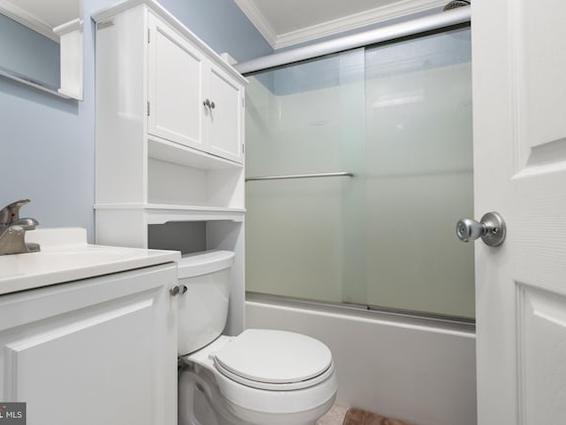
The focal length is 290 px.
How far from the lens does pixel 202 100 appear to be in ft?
3.92

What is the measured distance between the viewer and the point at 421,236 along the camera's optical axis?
1.45m

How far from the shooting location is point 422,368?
127cm

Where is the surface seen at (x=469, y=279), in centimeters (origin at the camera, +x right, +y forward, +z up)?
(86, 135, -31)

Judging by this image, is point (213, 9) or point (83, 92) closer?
point (83, 92)

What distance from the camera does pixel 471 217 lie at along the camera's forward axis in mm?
1367

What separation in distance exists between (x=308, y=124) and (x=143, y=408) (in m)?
1.49

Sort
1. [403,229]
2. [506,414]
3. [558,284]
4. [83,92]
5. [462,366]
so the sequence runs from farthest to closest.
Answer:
[403,229] → [462,366] → [83,92] → [506,414] → [558,284]

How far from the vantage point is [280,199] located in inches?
68.0

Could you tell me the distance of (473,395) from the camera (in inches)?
46.6

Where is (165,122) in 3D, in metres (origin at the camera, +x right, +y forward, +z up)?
(-0.42, 1.02, 0.32)

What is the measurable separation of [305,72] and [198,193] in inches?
36.9

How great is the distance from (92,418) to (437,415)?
132 cm

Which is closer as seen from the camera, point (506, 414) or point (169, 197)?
point (506, 414)

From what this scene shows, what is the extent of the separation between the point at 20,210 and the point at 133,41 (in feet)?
2.14

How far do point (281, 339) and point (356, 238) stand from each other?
69 cm

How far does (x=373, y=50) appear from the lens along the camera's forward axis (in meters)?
1.50

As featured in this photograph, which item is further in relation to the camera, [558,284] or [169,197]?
[169,197]

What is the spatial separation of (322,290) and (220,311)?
642 mm

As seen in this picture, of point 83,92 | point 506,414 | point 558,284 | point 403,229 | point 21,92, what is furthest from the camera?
point 403,229

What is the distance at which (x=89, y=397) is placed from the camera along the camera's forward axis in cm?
55

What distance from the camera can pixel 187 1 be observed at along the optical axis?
1.43 m

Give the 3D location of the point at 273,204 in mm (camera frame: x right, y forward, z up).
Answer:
(-63, 1741, 49)
